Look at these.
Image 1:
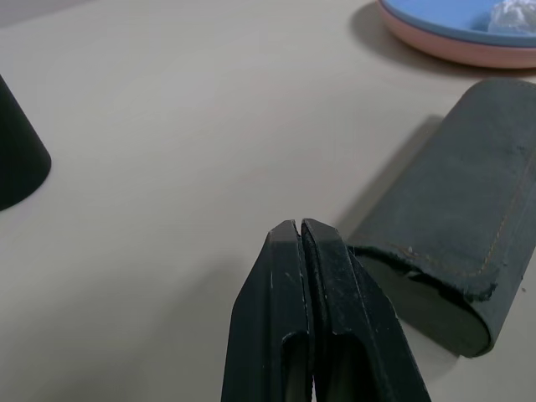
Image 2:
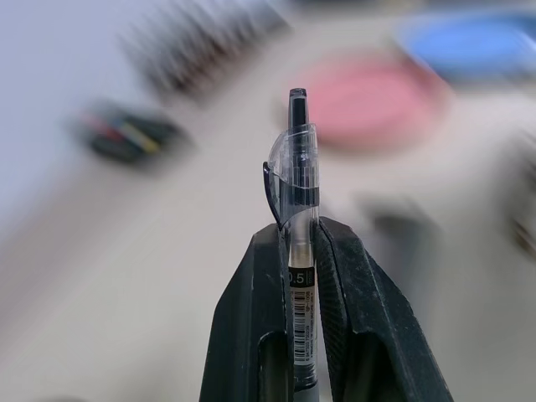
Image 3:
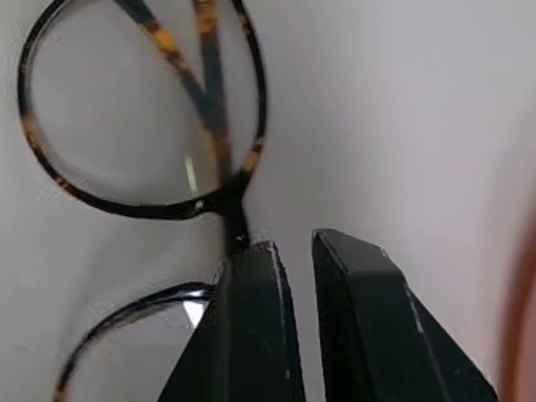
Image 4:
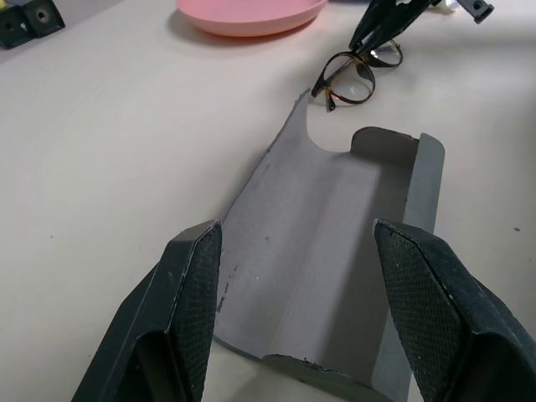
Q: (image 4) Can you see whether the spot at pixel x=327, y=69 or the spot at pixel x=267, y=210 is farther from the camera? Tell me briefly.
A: The spot at pixel x=327, y=69 is further.
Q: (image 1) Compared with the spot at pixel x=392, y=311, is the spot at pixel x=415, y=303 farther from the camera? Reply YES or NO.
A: YES.
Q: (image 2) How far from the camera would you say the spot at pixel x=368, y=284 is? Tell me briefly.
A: Roughly 6.6 cm from the viewpoint.
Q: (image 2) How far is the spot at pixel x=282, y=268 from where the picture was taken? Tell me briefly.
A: Depth: 7.1 cm.
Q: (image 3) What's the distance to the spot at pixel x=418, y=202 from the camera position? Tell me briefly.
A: Approximately 18.4 cm.
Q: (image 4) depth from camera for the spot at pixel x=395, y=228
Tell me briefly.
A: Somewhere near 9.2 cm.
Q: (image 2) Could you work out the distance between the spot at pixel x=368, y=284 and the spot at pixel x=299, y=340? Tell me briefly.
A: That's roughly 3.8 cm.
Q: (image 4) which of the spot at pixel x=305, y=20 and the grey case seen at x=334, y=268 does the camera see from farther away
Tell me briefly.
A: The spot at pixel x=305, y=20 is the more distant one.
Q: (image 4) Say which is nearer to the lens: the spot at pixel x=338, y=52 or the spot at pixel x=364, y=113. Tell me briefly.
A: The spot at pixel x=364, y=113 is nearer the lens.
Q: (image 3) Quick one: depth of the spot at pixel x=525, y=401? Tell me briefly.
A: I'd estimate 17.8 cm.
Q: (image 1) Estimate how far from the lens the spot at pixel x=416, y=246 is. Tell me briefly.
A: Close to 11.2 cm.
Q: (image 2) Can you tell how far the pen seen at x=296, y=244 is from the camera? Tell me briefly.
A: Roughly 9.5 cm from the viewpoint.
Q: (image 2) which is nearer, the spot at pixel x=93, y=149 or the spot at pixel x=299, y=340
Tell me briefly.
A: Going with the spot at pixel x=299, y=340.
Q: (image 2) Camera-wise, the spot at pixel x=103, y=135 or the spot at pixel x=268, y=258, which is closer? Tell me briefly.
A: The spot at pixel x=268, y=258 is closer to the camera.
